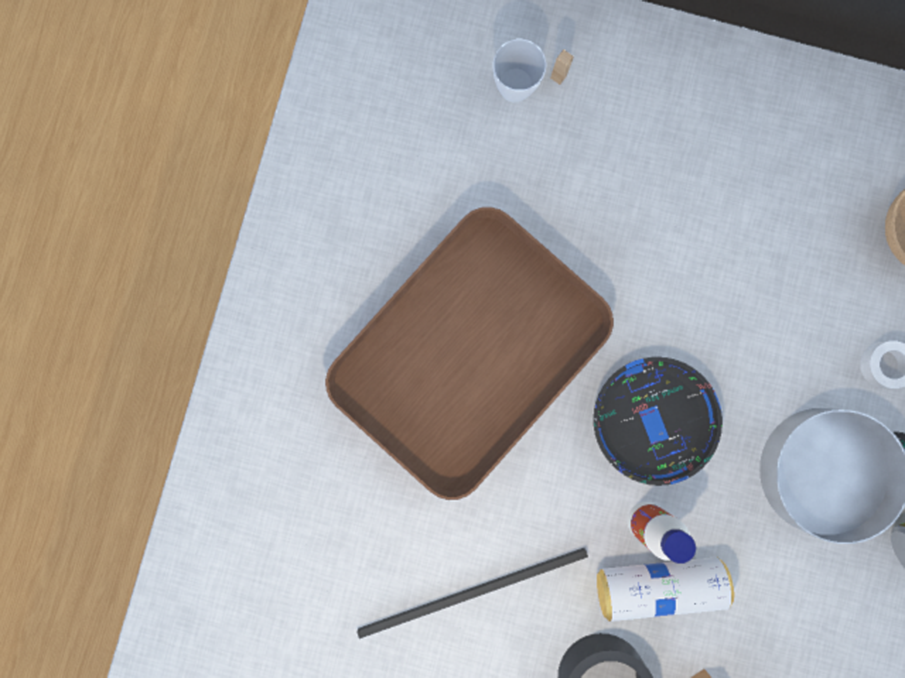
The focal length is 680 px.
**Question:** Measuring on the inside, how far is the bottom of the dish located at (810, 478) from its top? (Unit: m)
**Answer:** 0.03

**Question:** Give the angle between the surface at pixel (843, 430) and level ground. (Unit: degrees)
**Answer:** 0

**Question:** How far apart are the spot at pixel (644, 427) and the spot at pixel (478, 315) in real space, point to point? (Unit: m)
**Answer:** 0.22

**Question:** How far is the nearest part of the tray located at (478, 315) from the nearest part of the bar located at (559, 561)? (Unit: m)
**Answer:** 0.10

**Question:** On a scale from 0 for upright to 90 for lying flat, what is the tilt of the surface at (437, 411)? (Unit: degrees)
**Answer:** 90

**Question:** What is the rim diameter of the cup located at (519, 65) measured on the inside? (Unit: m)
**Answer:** 0.05

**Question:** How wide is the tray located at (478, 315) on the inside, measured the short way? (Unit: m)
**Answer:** 0.20

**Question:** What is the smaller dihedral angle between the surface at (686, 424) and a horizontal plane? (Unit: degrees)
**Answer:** 0

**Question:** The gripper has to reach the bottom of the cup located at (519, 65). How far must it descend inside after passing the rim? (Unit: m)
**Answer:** 0.05

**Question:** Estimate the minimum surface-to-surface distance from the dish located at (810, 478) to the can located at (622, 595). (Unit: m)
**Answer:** 0.08

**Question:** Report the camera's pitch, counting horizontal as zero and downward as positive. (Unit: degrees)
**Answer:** 87

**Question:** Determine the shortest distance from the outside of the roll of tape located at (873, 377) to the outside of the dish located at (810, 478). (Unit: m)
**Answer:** 0.04

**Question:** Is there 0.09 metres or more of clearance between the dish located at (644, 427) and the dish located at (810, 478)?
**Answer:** no

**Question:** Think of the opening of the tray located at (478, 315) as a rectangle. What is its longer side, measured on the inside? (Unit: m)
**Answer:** 0.27

